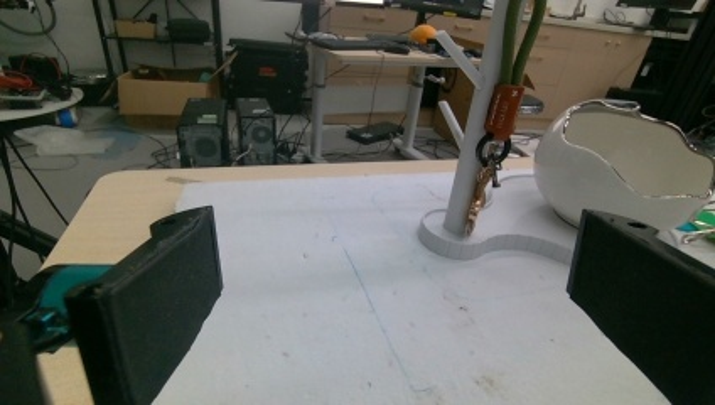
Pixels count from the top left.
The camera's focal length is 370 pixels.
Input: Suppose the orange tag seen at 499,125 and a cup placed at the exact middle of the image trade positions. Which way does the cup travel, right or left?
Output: right
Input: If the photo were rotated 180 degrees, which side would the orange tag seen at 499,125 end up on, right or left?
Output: left
